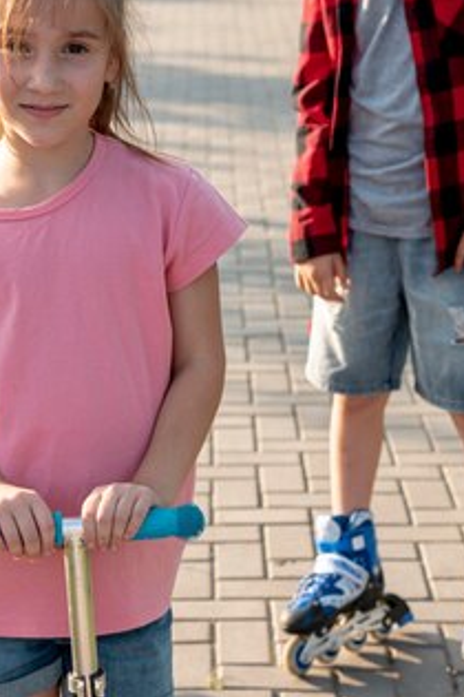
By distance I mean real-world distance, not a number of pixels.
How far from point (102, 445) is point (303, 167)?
4.65 ft

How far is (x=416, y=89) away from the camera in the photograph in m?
3.46

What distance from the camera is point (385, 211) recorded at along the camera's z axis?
355 cm

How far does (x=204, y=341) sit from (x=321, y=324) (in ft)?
4.41

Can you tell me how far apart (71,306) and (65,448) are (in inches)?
7.7

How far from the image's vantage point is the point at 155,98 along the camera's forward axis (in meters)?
11.2

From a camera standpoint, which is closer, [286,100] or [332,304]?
[332,304]

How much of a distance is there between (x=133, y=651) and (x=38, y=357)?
0.46m

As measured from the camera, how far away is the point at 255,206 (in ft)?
27.4

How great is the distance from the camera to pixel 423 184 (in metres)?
3.52

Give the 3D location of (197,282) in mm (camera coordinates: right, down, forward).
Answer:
(-49, -95, 2408)

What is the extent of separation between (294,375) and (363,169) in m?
2.44

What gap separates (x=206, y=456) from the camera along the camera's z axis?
5.23 m

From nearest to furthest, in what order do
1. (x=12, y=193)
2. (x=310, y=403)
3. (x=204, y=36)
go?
(x=12, y=193) → (x=310, y=403) → (x=204, y=36)

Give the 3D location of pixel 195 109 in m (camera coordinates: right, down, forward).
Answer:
(-0.24, -1.53, 10.82)

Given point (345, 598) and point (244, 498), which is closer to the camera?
point (345, 598)

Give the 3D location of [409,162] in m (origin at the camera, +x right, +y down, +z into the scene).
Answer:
(0.37, -0.39, 3.52)

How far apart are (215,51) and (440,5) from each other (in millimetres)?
9958

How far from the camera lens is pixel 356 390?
12.2ft

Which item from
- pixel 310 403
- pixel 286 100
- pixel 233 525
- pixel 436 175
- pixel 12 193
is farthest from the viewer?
pixel 286 100

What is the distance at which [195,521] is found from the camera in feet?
6.80

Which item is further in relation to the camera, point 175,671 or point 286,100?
point 286,100

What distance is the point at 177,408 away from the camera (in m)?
2.37
